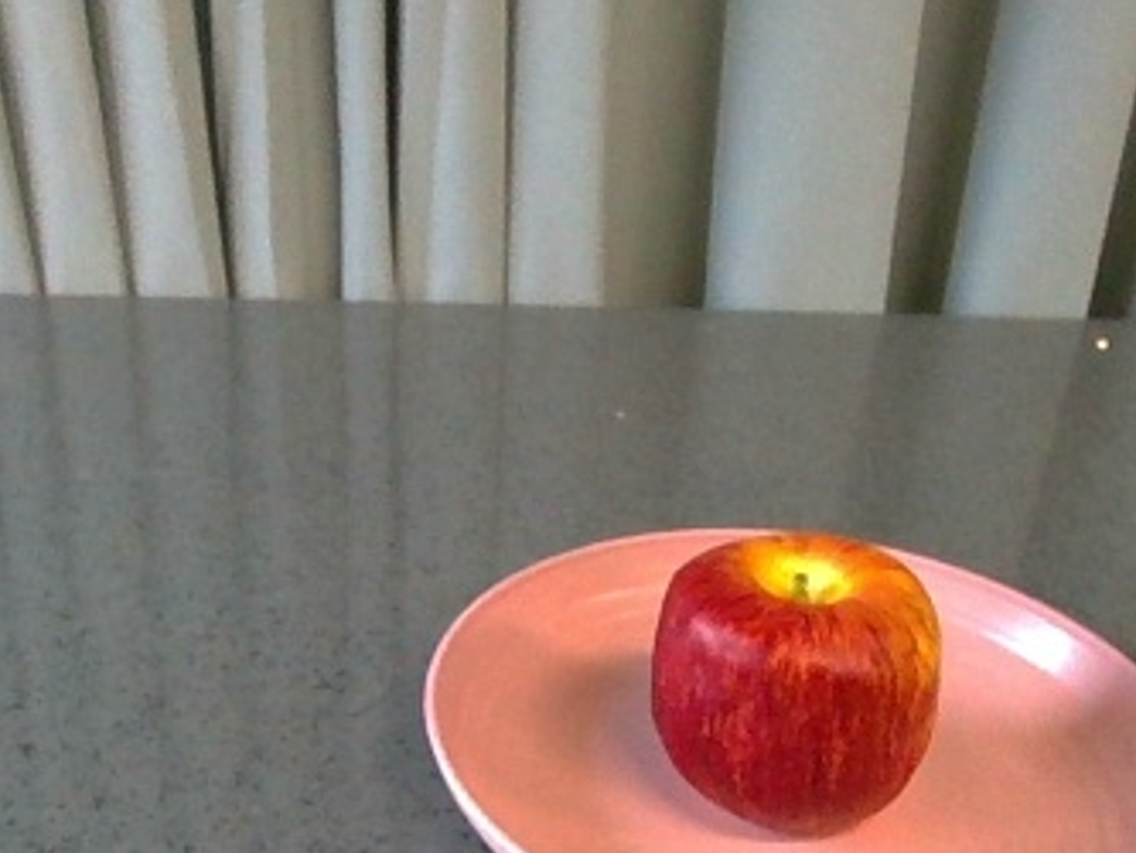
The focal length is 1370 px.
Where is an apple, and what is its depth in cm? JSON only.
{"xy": [799, 636], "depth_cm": 30.4}
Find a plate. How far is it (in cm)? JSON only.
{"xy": [1055, 813], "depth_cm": 34.6}
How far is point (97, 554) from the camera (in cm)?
47.4
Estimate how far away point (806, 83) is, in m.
0.666
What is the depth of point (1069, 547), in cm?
49.5
